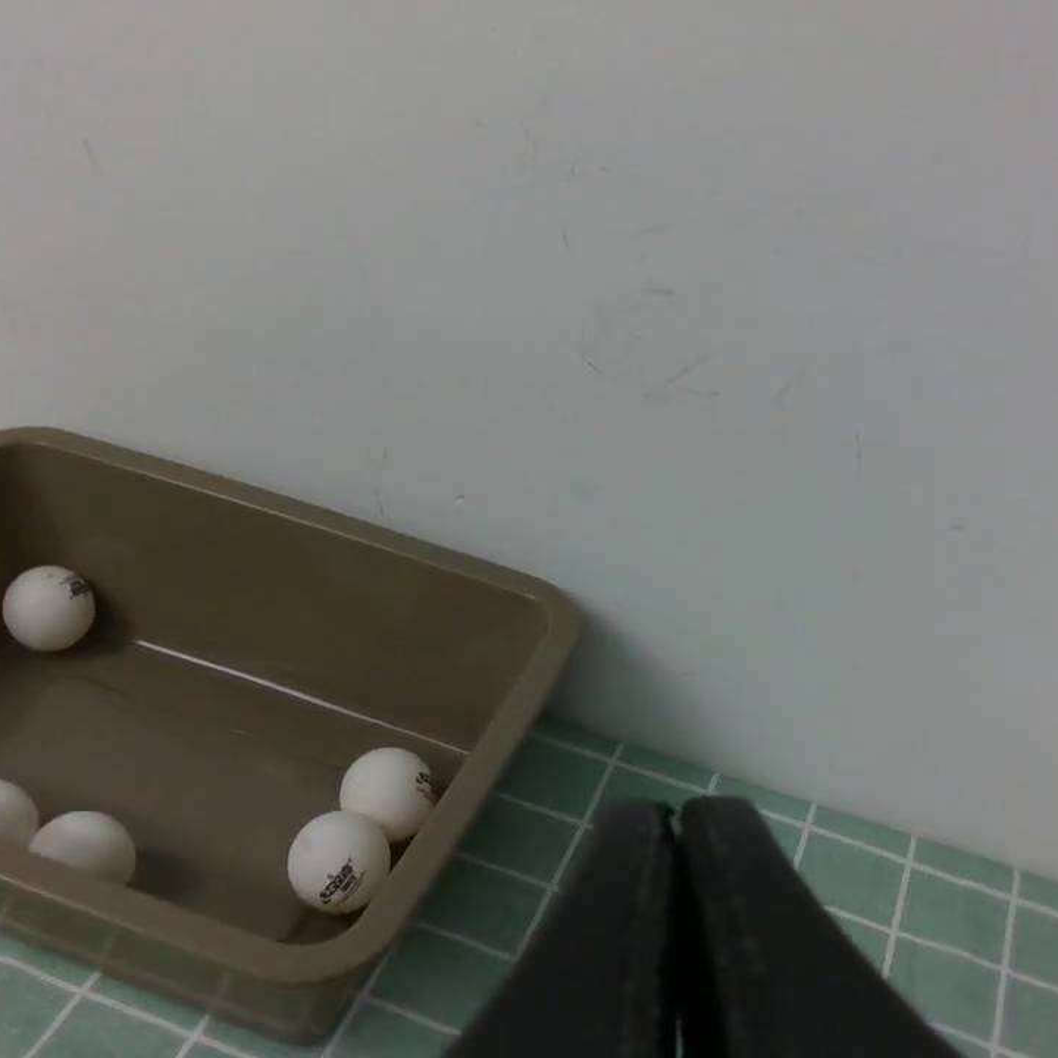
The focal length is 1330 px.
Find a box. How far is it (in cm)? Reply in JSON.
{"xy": [307, 641], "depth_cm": 62.8}
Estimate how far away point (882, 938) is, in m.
0.568
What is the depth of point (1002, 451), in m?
0.501
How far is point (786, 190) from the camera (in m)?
0.465
